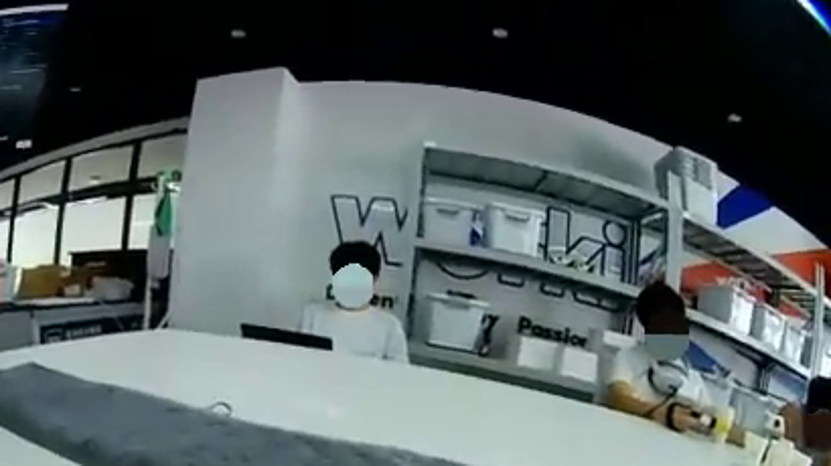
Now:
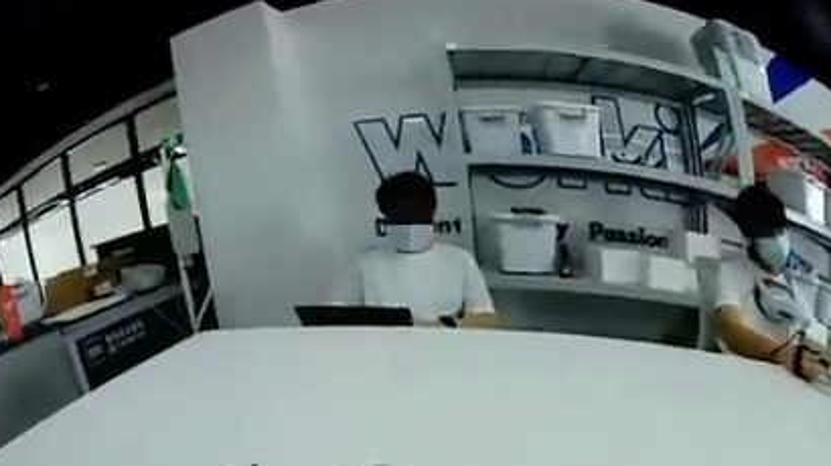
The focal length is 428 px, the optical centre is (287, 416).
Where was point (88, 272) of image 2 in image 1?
[63, 272]
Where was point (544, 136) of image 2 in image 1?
[489, 232]
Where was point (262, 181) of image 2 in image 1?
[238, 229]
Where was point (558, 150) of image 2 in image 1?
[499, 246]
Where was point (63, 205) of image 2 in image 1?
[51, 208]
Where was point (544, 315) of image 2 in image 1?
hidden
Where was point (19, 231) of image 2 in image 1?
[5, 220]
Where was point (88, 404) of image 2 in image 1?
[68, 345]
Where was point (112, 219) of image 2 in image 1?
[93, 233]
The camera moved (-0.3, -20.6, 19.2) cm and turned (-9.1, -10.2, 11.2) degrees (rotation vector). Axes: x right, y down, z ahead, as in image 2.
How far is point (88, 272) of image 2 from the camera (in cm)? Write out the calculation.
Match in image 1: (63, 272)
Lens distortion: too large to triangulate
Depth by eye ≈ 260.2 cm
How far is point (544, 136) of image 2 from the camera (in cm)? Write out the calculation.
Match in image 1: (489, 232)
Lens distortion: too large to triangulate
Depth by eye ≈ 123.0 cm
